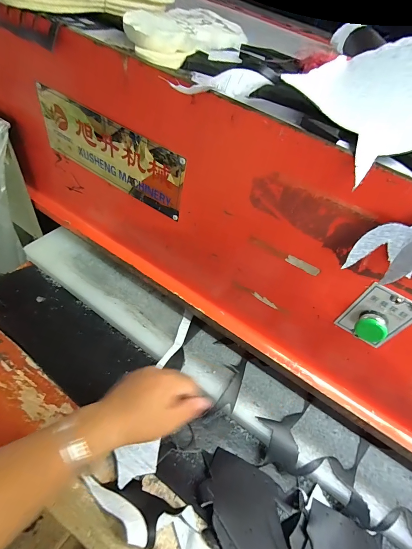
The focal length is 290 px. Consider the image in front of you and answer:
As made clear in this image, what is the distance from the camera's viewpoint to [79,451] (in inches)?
10.89

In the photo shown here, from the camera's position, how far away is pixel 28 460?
0.269 metres

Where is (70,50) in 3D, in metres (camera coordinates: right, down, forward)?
(-0.164, -0.272, 0.348)

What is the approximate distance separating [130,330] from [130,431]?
0.245 metres

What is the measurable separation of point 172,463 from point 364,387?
0.367 metres

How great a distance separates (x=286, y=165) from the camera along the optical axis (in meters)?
0.298

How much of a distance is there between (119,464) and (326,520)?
0.307 m

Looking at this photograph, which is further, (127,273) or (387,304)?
(127,273)

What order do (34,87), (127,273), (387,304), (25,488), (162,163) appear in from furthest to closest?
(127,273) > (34,87) > (162,163) > (387,304) > (25,488)

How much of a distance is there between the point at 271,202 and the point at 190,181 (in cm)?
11.9

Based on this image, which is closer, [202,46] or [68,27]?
[68,27]

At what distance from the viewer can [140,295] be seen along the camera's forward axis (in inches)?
22.64

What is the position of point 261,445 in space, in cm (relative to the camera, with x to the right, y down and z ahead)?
(9.3, 28.1, 47.3)

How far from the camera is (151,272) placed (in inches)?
21.49

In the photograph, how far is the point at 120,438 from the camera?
0.296 meters

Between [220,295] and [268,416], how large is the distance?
226mm

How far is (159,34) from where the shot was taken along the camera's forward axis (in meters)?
0.320

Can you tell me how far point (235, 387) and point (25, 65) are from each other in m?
0.590

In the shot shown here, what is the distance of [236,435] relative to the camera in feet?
1.564

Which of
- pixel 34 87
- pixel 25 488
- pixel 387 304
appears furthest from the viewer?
pixel 34 87

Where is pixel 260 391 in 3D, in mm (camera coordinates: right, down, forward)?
(95, 202, 496)

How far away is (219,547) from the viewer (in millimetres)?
364

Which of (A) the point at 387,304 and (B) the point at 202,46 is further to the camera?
(B) the point at 202,46
